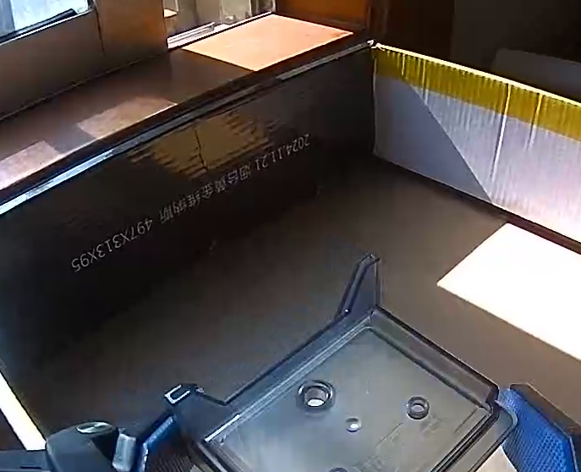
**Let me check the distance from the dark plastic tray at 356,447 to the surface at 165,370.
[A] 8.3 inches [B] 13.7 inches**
[A] 8.3 inches

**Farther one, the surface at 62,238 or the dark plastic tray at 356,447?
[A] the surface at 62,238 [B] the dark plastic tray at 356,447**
[A] the surface at 62,238

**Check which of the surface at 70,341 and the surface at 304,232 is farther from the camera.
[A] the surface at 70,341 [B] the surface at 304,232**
[B] the surface at 304,232

